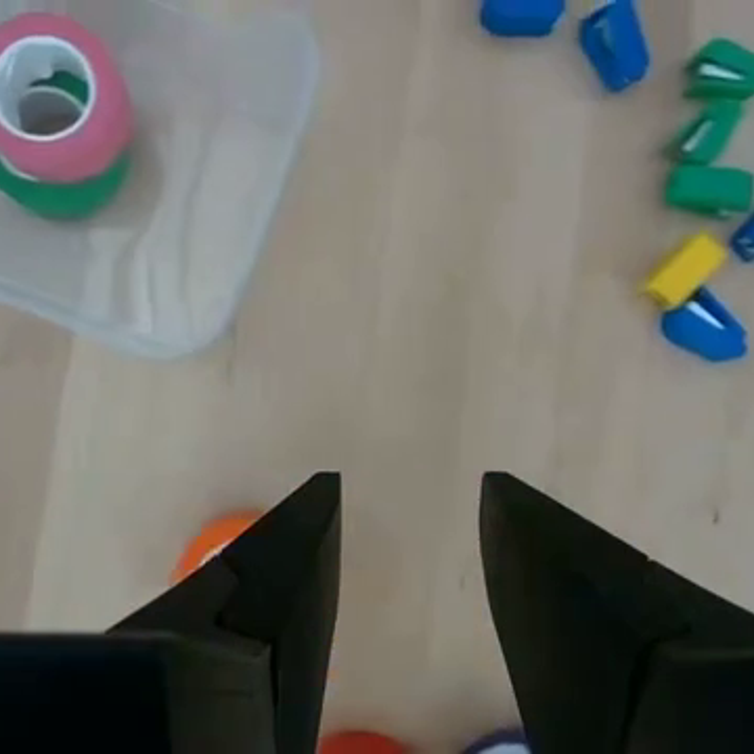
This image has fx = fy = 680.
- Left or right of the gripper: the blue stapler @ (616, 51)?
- Confirmed: right.
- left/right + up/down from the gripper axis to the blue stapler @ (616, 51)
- You'd move 121 millimeters to the right and 96 millimeters up.
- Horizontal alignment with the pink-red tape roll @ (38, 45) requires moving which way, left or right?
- That's left.
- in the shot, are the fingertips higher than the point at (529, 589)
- Yes.
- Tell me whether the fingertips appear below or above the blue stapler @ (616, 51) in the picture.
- In the picture, the fingertips are below the blue stapler @ (616, 51).
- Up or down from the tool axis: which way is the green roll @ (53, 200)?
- To aim directly at the green roll @ (53, 200), the end effector must shift, in its own frame, up.
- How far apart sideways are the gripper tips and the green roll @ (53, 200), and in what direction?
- Best guess: 140 millimeters to the left.
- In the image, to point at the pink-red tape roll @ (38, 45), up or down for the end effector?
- I'd say up.
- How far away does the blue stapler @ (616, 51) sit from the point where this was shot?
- Maybe 328 millimeters.
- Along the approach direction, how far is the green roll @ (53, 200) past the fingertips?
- 210 millimeters in the pointing direction.
